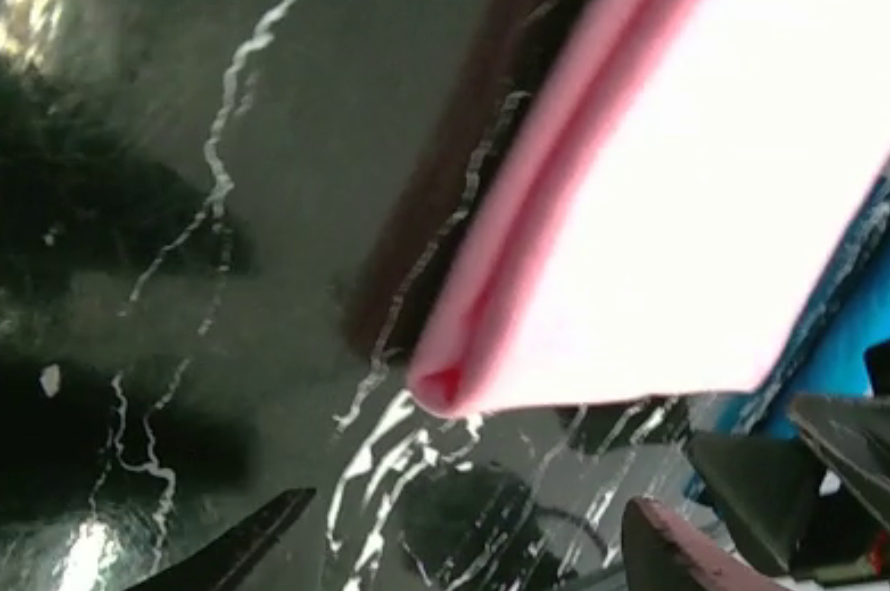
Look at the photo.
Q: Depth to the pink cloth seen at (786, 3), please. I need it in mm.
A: 172
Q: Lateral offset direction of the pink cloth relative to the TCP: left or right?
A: right
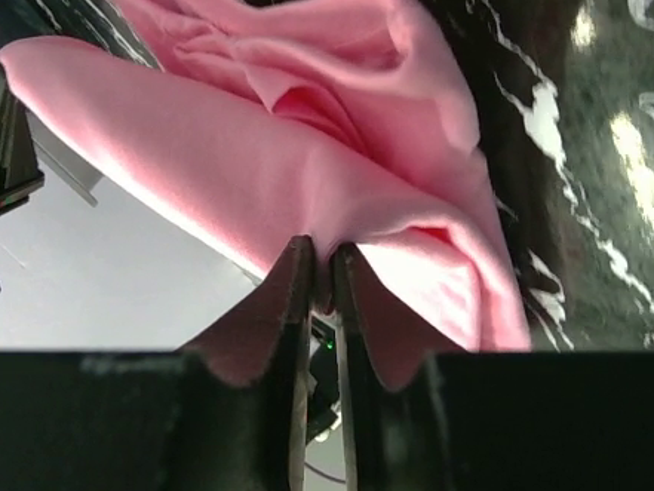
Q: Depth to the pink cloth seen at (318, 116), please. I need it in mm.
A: 188
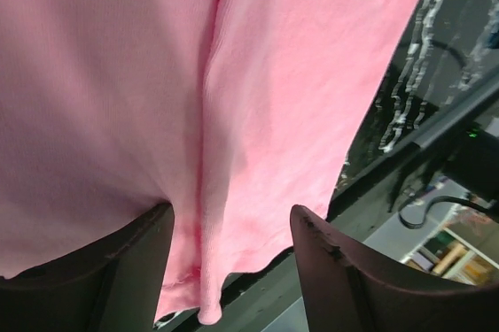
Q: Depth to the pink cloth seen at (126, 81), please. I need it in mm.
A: 104
